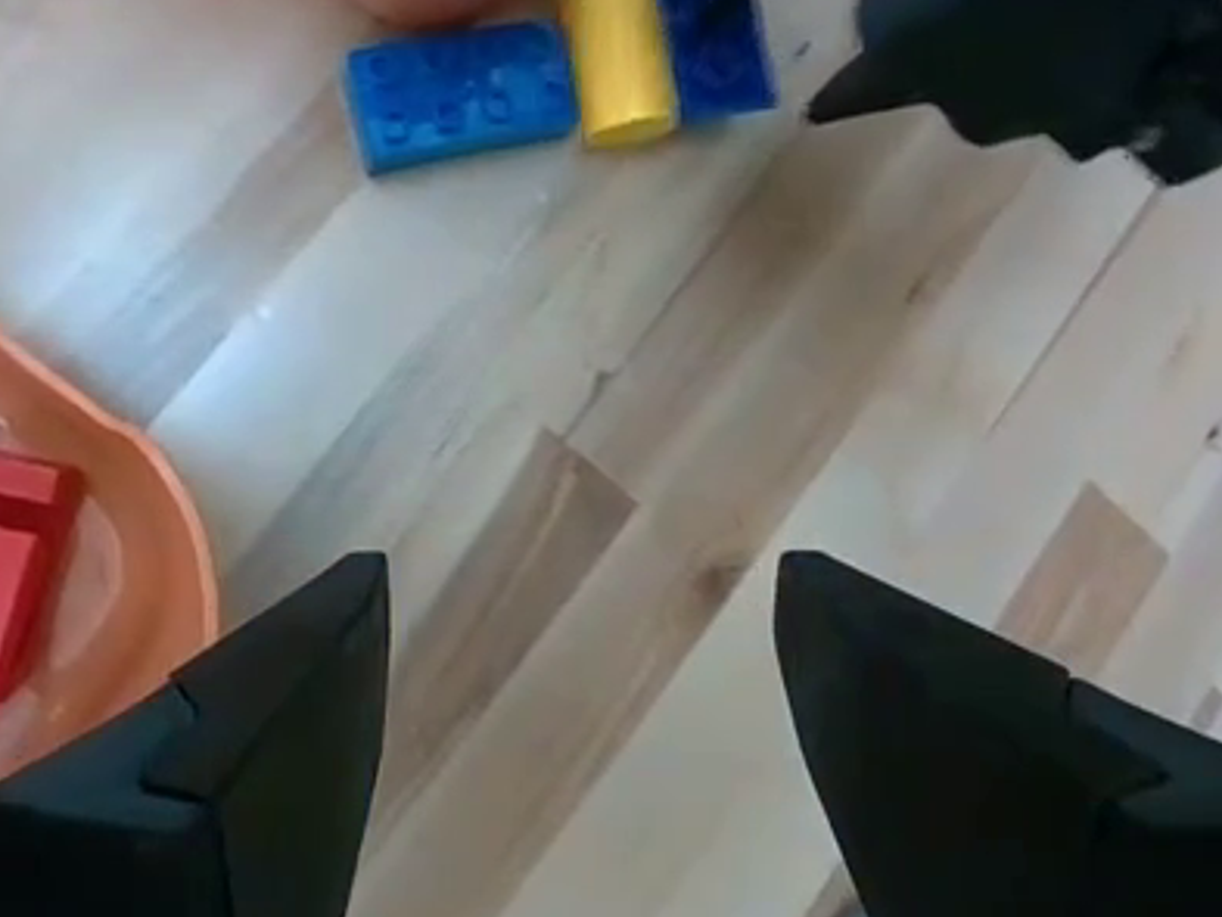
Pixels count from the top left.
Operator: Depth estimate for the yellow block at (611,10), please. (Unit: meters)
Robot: 0.299
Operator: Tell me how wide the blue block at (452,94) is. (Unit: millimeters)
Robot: 33
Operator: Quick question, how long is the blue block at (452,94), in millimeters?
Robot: 65
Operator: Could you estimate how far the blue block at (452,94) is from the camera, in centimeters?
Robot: 29.3
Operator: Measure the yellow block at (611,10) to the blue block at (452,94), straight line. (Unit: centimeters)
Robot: 5.5
